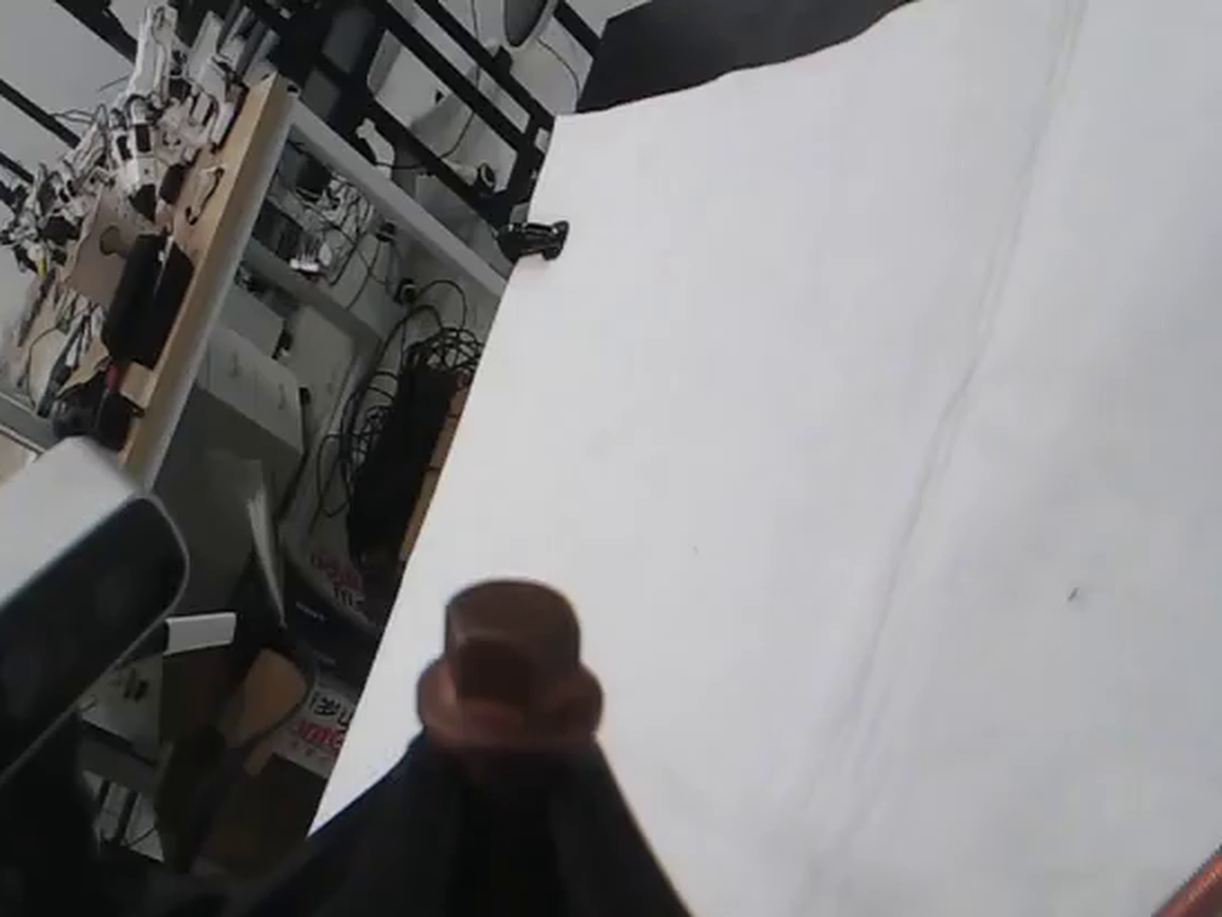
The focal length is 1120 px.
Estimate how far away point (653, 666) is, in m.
0.508
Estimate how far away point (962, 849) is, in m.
0.365
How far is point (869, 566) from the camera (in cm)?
43.9
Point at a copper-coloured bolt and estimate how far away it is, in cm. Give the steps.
Pixel: (513, 688)
Edge pixels: (510, 582), (510, 751)
Apparent span = 751 - 582 = 169 px
Physical span: about 1.8 cm
Distance = focal length * physical span / apparent span = 1120 * 1.8 / 169 = 11.9 cm
